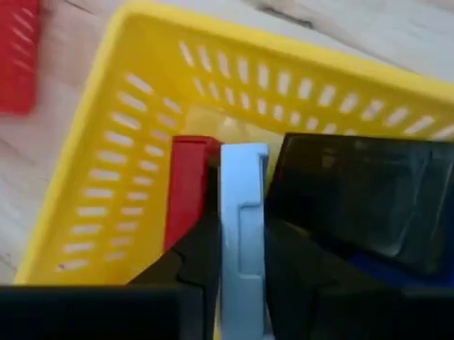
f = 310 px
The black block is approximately 0.035 m in width.
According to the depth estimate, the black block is 0.094 m from the camera.
